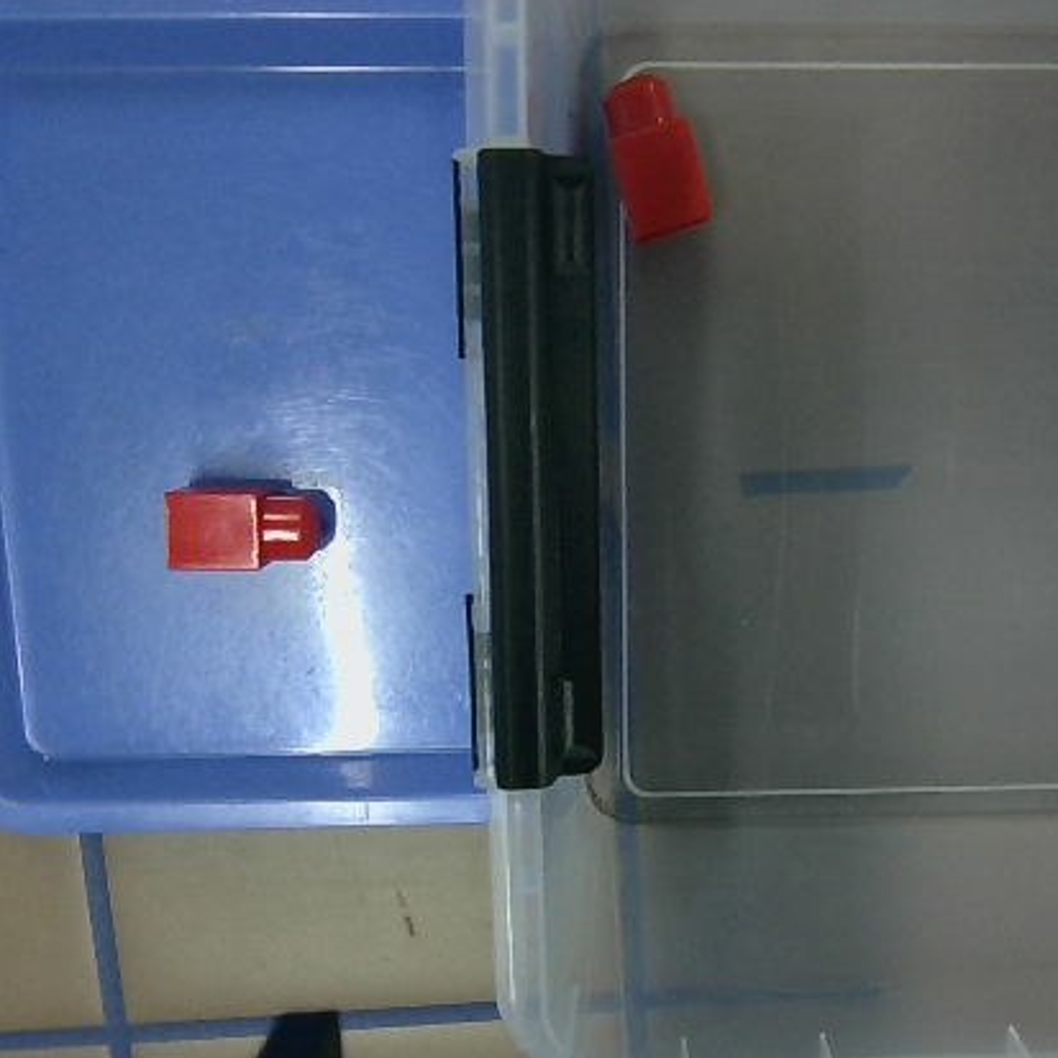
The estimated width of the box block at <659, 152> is 3.3 centimetres.
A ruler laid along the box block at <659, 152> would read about 6.1 centimetres.
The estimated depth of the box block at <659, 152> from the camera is 45.0 centimetres.
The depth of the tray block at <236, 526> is 47.8 centimetres.
